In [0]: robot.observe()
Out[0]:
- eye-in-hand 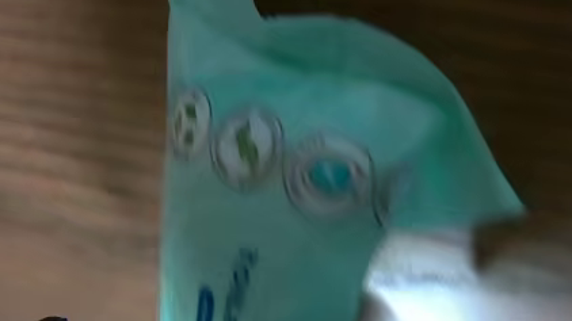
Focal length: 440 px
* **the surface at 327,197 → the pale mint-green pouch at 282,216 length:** 8 millimeters
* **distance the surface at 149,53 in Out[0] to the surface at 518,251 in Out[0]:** 105 millimeters
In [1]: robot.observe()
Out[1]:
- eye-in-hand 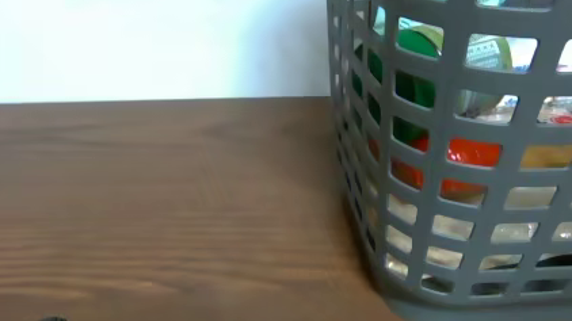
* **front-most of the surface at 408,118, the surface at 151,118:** the surface at 408,118
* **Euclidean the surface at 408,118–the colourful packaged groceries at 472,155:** 34 millimeters
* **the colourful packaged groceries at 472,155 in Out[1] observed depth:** 202 millimeters
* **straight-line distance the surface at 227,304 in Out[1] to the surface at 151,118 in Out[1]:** 325 millimeters
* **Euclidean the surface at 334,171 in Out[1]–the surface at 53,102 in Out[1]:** 400 millimeters
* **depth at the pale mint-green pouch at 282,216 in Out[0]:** 72 millimeters
